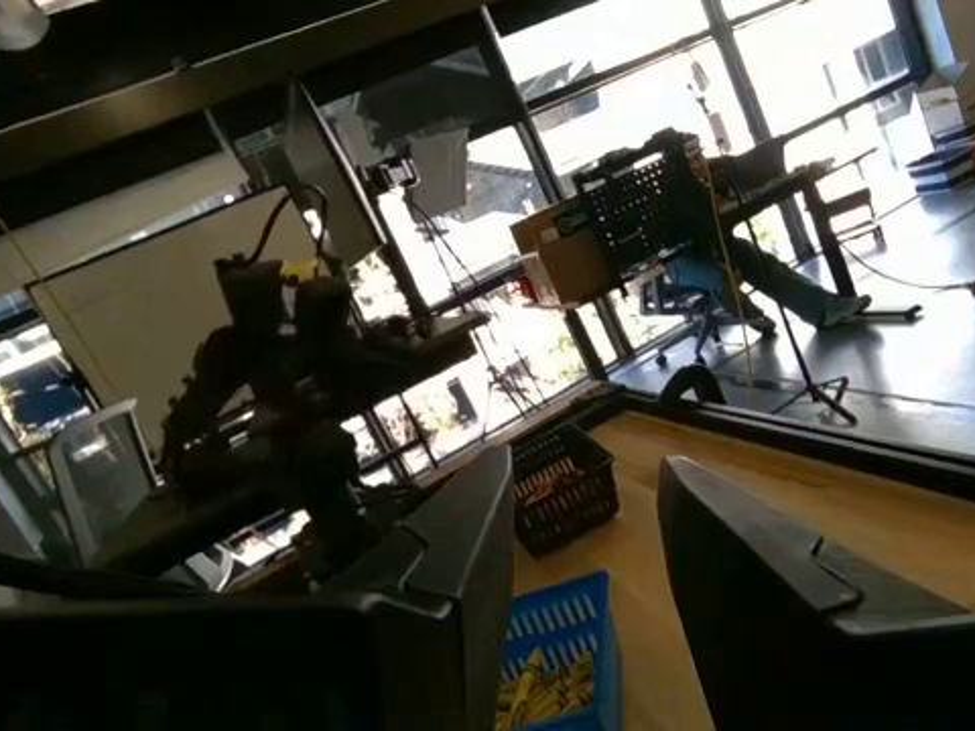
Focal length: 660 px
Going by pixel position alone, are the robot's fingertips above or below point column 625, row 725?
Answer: above
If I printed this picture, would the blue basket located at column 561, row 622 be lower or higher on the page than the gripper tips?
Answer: lower
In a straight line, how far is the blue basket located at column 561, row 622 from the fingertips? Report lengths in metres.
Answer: 0.318 m
